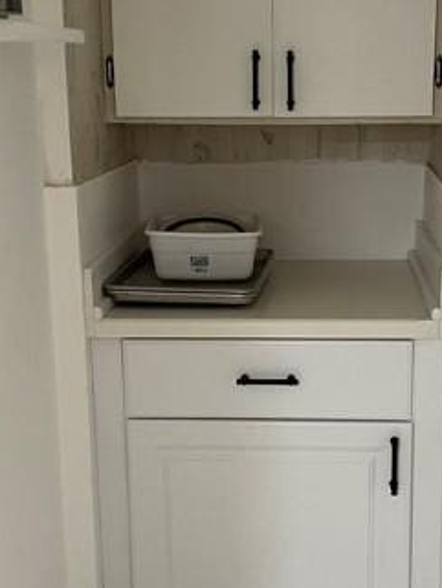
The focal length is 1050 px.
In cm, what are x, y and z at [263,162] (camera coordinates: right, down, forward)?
(11, -33, 263)

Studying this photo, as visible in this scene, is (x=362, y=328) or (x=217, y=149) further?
(x=217, y=149)

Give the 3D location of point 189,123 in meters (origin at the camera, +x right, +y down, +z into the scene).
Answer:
(-0.07, -0.40, 2.51)

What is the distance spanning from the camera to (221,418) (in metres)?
2.14

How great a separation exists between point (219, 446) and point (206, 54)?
2.77 feet

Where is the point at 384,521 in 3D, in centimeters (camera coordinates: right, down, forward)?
(34, 47, 215)

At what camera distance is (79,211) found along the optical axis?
81.9 inches

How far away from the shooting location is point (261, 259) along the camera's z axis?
97.1 inches

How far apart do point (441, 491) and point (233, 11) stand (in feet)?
3.63

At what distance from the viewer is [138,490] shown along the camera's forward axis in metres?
2.19

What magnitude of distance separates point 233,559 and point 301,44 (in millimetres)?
1109

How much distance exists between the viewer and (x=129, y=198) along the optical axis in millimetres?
2563

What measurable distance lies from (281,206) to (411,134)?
37cm

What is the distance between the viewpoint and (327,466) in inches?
84.2

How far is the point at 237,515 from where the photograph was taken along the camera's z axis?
2.18 meters

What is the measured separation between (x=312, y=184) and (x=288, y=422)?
29.3 inches

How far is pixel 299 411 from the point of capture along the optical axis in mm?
2122

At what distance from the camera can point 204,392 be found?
2135 millimetres

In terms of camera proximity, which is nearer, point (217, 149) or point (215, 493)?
point (215, 493)

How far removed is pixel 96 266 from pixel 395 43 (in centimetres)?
80
